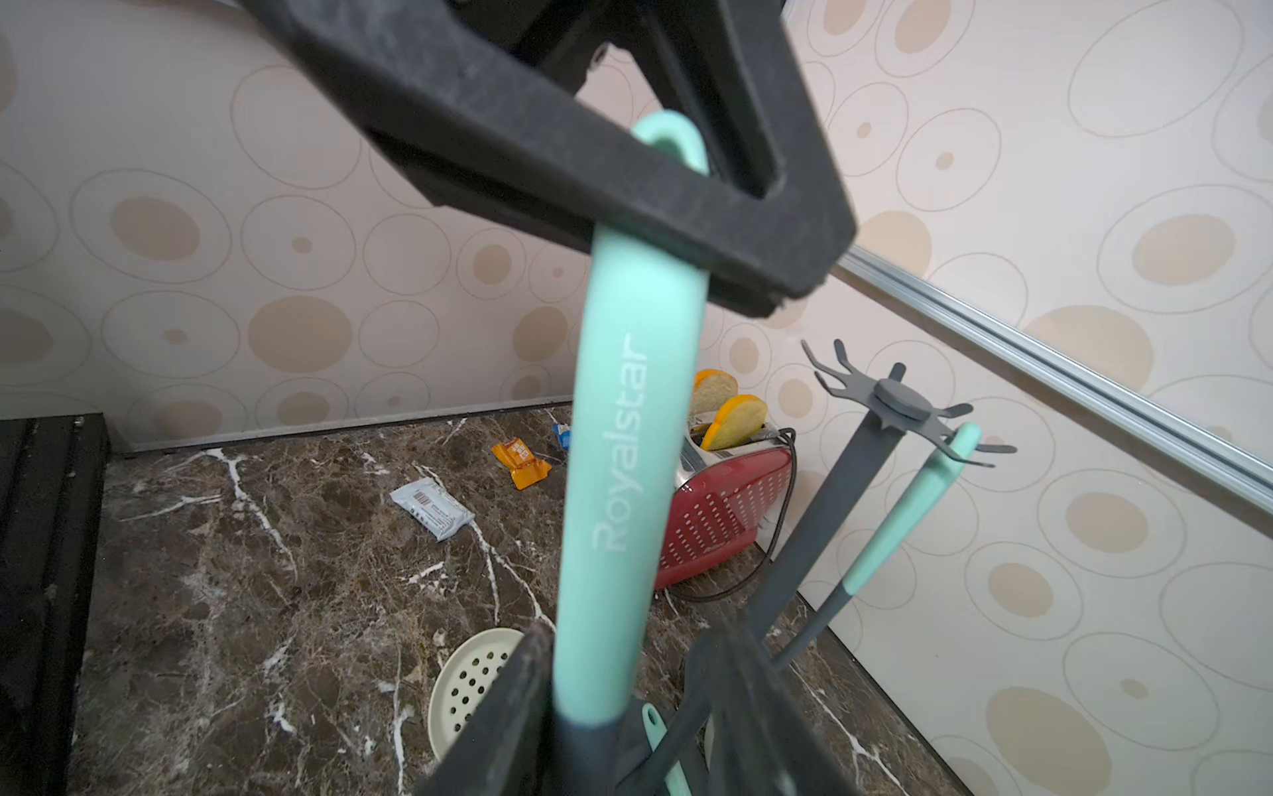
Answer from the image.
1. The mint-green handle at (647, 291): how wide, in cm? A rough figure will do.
2 cm or so.
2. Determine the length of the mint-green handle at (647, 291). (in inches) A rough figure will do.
Best guess, 3 in.
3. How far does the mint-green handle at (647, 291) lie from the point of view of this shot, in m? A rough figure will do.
The camera is 0.07 m from the mint-green handle at (647, 291).
